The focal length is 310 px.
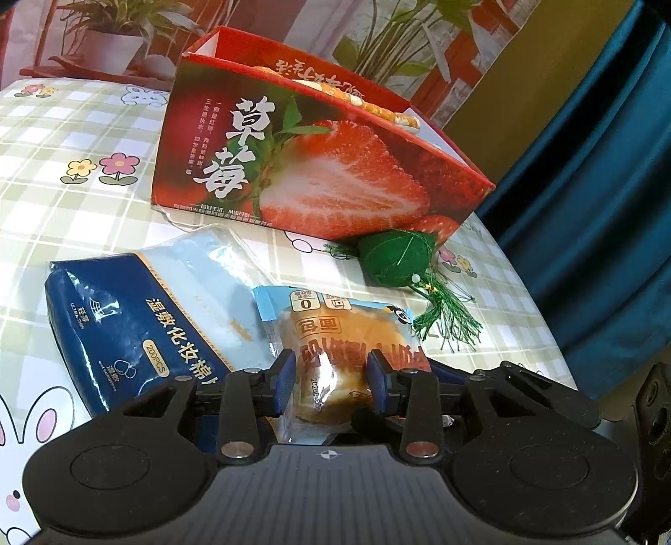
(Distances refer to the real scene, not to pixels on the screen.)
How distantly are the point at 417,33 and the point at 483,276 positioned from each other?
0.480m

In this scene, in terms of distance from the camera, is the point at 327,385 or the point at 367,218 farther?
the point at 367,218

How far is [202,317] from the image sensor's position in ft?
0.634

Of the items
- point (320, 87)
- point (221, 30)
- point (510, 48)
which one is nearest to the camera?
point (320, 87)

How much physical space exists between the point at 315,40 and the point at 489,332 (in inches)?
22.52

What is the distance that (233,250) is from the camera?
0.244m

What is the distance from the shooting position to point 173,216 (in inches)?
9.18

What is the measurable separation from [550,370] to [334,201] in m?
0.411

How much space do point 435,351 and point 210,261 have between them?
21.7 centimetres

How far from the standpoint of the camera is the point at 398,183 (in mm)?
265

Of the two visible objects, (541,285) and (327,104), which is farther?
(541,285)

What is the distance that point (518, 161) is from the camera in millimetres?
711

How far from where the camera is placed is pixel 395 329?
0.633 feet

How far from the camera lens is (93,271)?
0.132 metres

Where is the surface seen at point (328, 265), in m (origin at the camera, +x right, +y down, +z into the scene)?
(0.000, -0.015, 0.289)

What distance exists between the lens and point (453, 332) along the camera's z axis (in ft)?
1.034

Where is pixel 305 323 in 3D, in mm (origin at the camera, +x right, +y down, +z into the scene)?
(-14, 24, 176)
